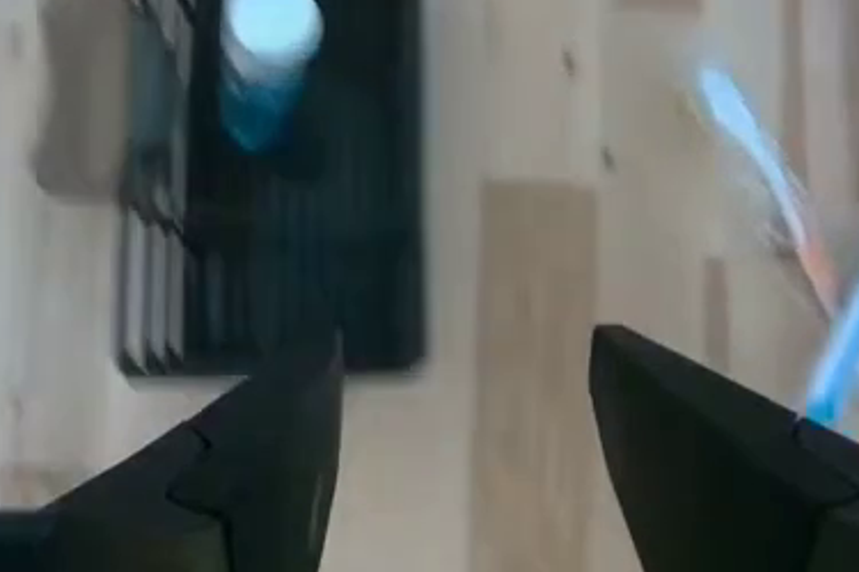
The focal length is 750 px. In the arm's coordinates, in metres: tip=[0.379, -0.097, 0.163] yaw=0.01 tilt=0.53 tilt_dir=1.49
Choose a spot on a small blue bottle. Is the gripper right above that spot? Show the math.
Small blue bottle: pixel (273, 14)
Spot straight below the gripper: (412, 360)
Error right in the image ≈ -0.042 m
Error up in the image ≈ 0.088 m
Image right, in the arm's axes = (cos(yaw), sin(yaw)) = (cos(0.01), sin(0.01)) = (1.000, 0.010)
Image up, in the arm's axes = (-sin(yaw), cos(yaw)) = (-0.010, 1.000)
Move = error right · image right + error up · image up = -0.042 · (1.000, 0.010) + 0.088 · (-0.010, 1.000) = (-0.043, 0.088) m
Target = tip + move = (0.379, -0.097) + (-0.043, 0.088) = (0.336, -0.009) m
Length of the move = √((-0.043)² + 0.088²) = 0.098 m
Lined up (within 0.02 m)? 0.098 ≥ 0.02, so no
